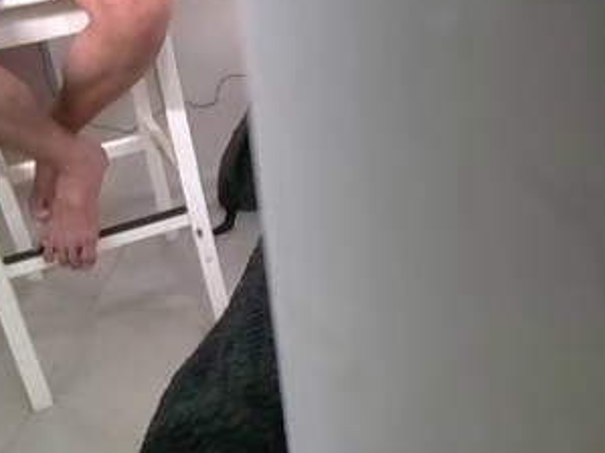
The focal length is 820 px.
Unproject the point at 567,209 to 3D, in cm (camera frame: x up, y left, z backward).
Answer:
(0.1, -1.5, -4.6)

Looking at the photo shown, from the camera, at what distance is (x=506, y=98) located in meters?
0.043

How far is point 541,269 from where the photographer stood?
48 mm

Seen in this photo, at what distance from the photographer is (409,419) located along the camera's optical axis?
5.8 cm

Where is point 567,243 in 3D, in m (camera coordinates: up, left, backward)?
(-0.001, -0.016, -0.047)

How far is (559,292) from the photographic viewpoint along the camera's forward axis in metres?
0.049

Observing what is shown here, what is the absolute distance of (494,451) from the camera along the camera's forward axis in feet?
0.185

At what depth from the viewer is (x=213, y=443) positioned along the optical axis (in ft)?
0.229

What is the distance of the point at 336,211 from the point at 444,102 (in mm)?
12

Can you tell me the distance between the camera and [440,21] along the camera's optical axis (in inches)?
1.69

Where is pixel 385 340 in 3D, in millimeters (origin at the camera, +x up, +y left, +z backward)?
(-8, -6, -55)

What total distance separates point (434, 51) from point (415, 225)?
0.012 meters

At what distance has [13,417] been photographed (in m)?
1.213

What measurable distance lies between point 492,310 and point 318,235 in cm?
1.3

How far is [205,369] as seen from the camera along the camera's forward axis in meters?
0.073
